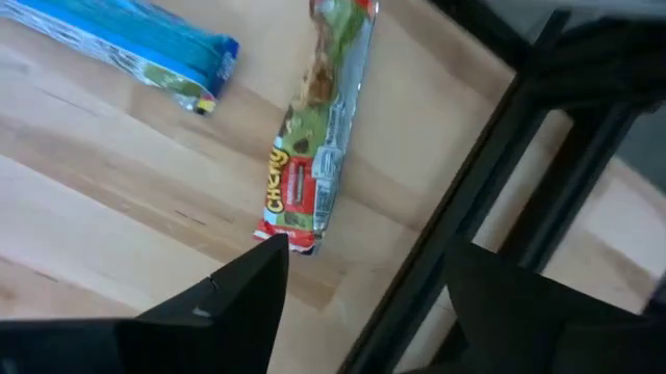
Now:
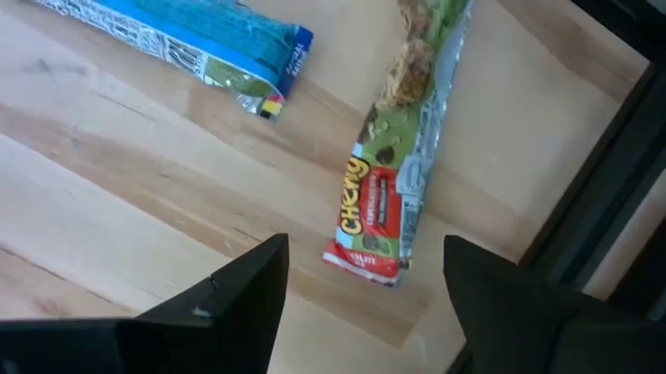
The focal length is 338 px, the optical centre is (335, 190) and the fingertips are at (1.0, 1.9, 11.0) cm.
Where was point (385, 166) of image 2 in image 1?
[302, 155]
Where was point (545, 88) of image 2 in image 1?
[436, 96]
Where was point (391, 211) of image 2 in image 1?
[307, 192]
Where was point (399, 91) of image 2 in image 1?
[309, 94]
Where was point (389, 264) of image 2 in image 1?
[307, 236]
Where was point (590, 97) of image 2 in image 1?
[472, 102]
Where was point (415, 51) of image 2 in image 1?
[321, 62]
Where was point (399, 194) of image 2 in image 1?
[313, 178]
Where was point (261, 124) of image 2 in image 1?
[197, 119]
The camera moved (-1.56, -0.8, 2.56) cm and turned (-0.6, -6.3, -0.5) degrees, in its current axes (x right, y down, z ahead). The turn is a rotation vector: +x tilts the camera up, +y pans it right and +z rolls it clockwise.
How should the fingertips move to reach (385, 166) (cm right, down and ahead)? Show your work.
Same point in image 1: (302, 155)
Lens distortion: small
Corrected for the turn = (302, 155) rotated by (0.6, 6.3, 0.5) degrees = (340, 151)
Parallax in x = 340 − 385 = -45 px
Pixels from centre = 340 − 335 = 5 px
Depth = (focal length × move right − pixels from centre × move ahead) ÷ parallax = (338 × (-1.56) − 5 × 2.56) ÷ (-45) = (-527.28 − 12.8) ÷ (-45) = -540.08 ÷ (-45) = 12.0 cm
Right of the camera = (x − centre x) × depth ÷ focal length = (385 − 335) × 12.0 ÷ 338 = 1.8 cm
Down from the camera = (y − centre y) × depth ÷ focal length = (166 − 190) × 12.0 ÷ 338 = -0.9 cm
Offset = (right, down, depth) − fingertips = (1.8, -0.9, 12.0) − (1.0, 1.9, 11.0) = (0.8, -2.8, 1.0) cm
Is that point where the fingertips would close? no
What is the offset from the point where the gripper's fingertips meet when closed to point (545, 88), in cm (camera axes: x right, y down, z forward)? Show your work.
Same point in image 1: (436, 96)
Lens distortion: small
Corrected for the turn = (436, 96) rotated by (0.6, 6.3, 0.5) degrees = (479, 89)
Parallax in x = 479 − 545 = -66 px
Pixels from centre = 479 − 335 = 144 px
Depth = (focal length × move right − pixels from centre × move ahead) ÷ parallax = (338 × (-1.56) − 144 × 2.56) ÷ (-66) = (-527.28 − 368.64) ÷ (-66) = -895.92 ÷ (-66) = 13.6 cm
Right of the camera ≈ 8.6 cm
Down from the camera ≈ -4.1 cm
Offset = (right, down, depth) − fingertips = (8.6, -4.1, 13.6) − (1.0, 1.9, 11.0) = (7.6, -6.0, 2.6) cm
Is that point where the fingertips would close? no
